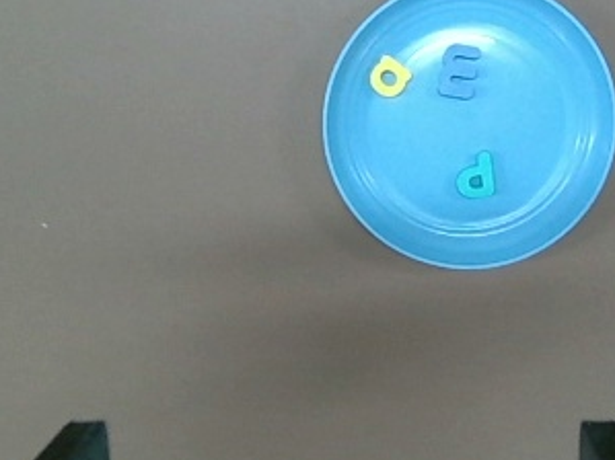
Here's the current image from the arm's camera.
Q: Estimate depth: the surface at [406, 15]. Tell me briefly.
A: I'd say 515 millimeters.
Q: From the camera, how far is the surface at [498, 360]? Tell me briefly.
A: The surface at [498, 360] sits about 579 millimeters away.
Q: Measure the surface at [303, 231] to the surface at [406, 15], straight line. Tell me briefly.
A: approx 167 millimeters
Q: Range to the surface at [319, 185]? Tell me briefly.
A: I'd estimate 562 millimeters.
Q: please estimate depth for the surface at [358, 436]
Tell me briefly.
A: That's 602 millimeters.
